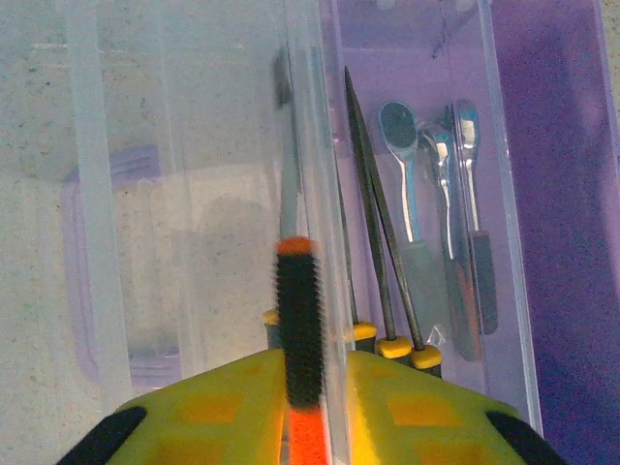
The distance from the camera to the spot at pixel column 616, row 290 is 20.0 centimetres.
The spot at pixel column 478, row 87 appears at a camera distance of 25.9 centimetres.
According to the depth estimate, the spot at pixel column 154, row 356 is 20.7 centimetres from the camera.
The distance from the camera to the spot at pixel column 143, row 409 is 6.3 centimetres.
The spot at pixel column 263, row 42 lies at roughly 23.0 centimetres from the camera.
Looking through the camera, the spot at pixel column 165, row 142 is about 21.4 centimetres away.
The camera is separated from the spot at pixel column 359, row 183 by 15.8 centimetres.
